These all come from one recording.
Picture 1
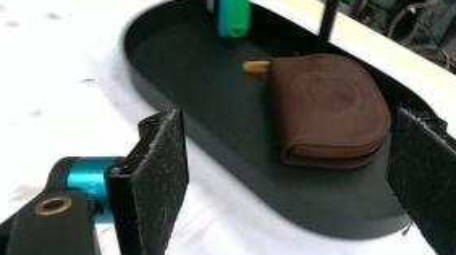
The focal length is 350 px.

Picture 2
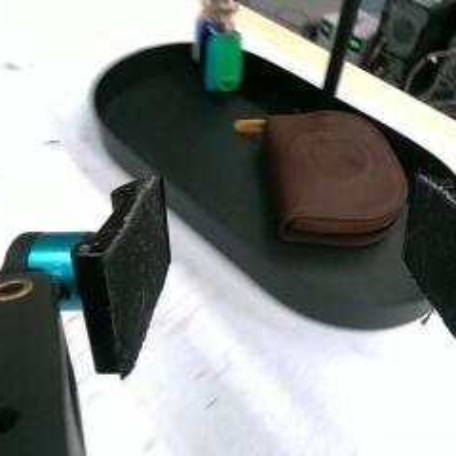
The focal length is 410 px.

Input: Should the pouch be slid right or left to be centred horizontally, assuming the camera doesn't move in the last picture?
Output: Left.
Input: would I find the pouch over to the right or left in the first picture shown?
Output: Right.
